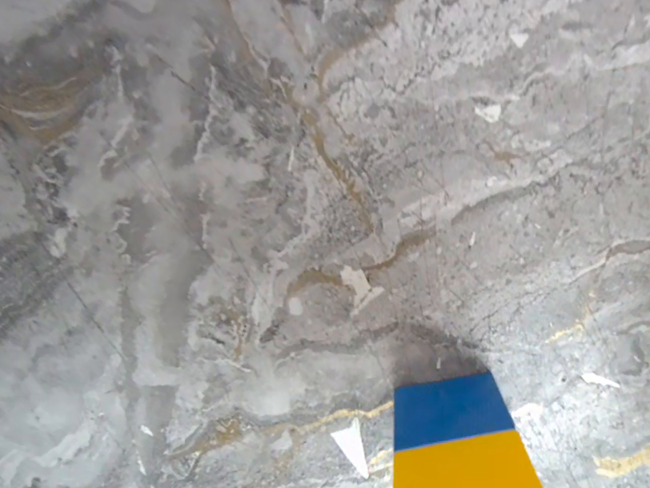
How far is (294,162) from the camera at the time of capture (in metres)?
0.159

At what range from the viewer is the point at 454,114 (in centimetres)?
15.1

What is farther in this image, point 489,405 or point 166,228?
point 166,228

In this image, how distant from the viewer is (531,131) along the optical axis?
0.487 feet

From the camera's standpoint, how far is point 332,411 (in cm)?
16.9

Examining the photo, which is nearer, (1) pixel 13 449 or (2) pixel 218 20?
(2) pixel 218 20

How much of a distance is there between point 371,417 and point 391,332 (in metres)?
0.027

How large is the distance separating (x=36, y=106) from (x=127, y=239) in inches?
1.39

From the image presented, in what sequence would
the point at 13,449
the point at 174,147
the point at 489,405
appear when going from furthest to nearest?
1. the point at 13,449
2. the point at 174,147
3. the point at 489,405

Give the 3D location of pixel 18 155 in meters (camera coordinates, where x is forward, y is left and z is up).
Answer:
(0.168, 0.073, 0.019)

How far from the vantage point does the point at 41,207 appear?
0.557 feet

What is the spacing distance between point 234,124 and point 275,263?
0.035 meters

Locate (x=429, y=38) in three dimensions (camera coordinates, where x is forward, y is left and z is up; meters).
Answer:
(0.149, -0.029, 0.050)

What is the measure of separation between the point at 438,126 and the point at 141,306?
0.096 m

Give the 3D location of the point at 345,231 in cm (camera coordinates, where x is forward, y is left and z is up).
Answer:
(16.0, -0.7, 0.3)

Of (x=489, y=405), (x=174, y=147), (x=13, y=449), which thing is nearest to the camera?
(x=489, y=405)

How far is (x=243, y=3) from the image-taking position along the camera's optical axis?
15.5cm

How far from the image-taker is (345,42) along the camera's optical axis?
0.152 metres

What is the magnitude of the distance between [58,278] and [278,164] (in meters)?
0.066

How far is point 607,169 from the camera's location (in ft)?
0.481

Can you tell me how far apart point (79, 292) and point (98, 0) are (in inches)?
2.75

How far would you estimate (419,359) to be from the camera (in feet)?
0.534

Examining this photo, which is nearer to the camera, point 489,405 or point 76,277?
point 489,405
